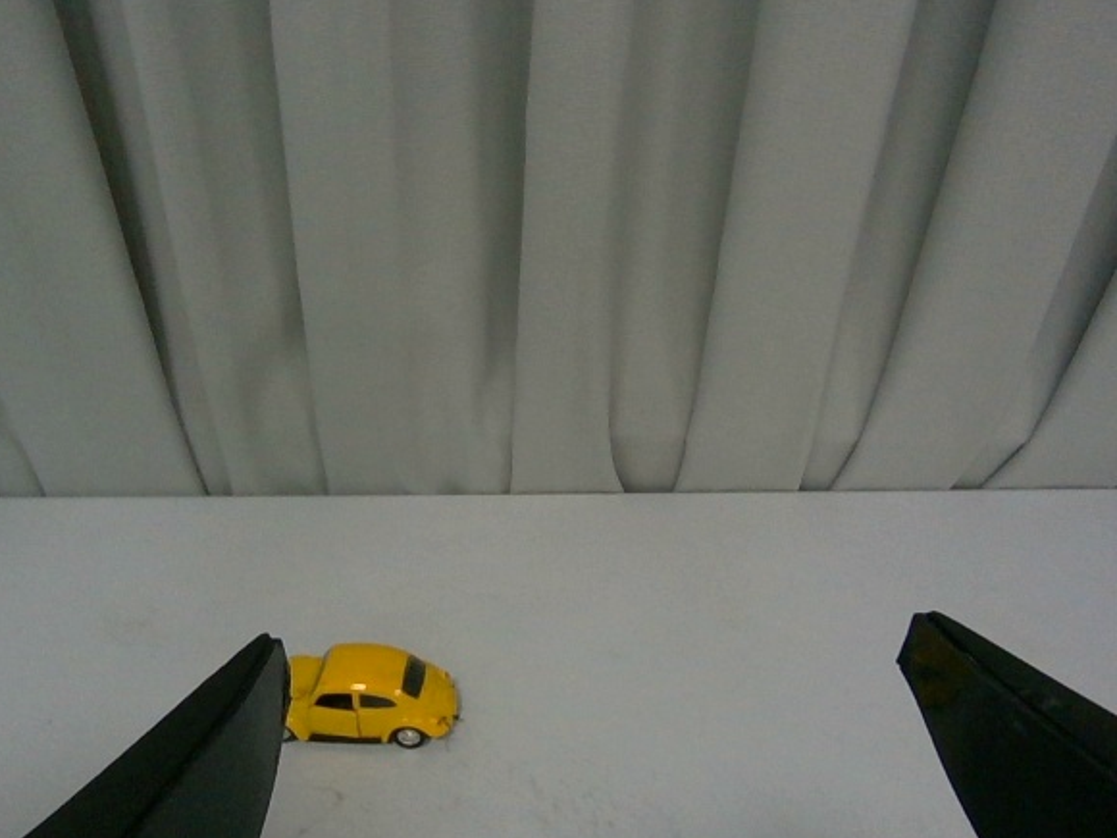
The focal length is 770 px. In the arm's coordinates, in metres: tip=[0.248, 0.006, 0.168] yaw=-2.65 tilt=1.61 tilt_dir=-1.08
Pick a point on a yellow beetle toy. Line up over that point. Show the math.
Yellow beetle toy: at (372, 694)
Spot straight below the gripper: below the picture
Offset right in the picture ≈ -0.076 m
Offset up in the picture ≈ 0.207 m
Picture right, in the arm's axes = (cos(yaw), sin(yaw)) = (cos(-2.65), sin(-2.65)) = (-0.882, -0.472)
Picture up, in the arm's axes = (-sin(yaw), cos(yaw)) = (0.472, -0.882)
Move = offset right × picture right + offset up × picture up = -0.076 × (-0.882, -0.472) + 0.207 × (0.472, -0.882) = (0.165, -0.147) m
Goal = tip + move = (0.248, 0.006) + (0.165, -0.147) = (0.413, -0.141) m
Length of the move = √(0.165² + (-0.147)²) = 0.221 m
Already lined up (within 0.02 m)? 0.221 ≥ 0.02, so no
